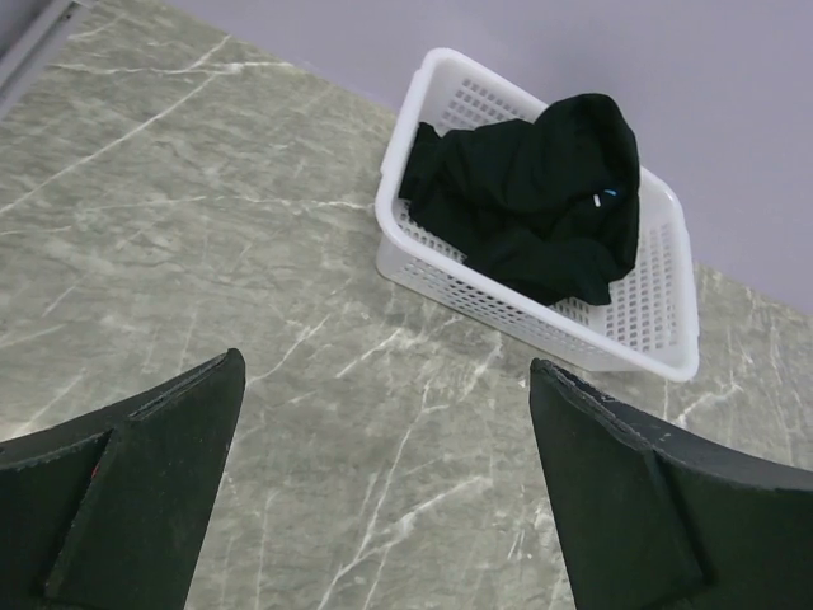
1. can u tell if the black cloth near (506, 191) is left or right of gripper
right
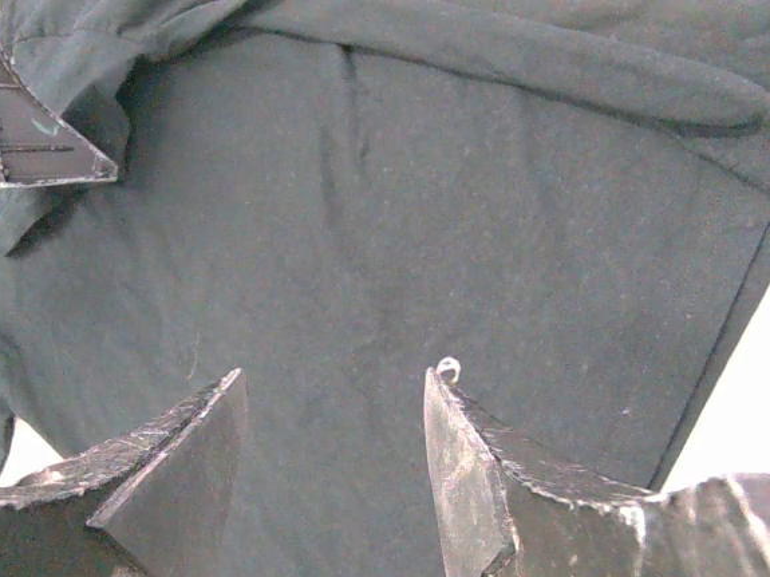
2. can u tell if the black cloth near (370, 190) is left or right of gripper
right
